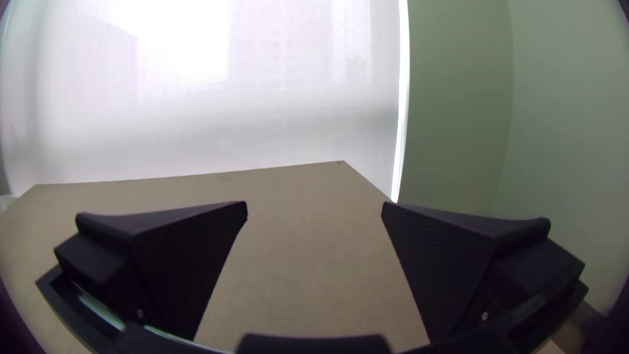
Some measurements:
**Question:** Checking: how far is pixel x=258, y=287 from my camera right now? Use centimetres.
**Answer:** Around 21.6 cm.

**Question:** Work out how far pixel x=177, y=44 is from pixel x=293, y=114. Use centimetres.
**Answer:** Around 38.7 cm.

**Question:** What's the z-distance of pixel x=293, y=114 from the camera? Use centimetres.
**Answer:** Around 62.2 cm.

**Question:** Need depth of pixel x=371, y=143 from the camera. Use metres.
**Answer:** Around 0.728 m.

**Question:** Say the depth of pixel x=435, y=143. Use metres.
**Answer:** Around 0.672 m.

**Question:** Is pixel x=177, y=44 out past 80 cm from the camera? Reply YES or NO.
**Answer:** NO.

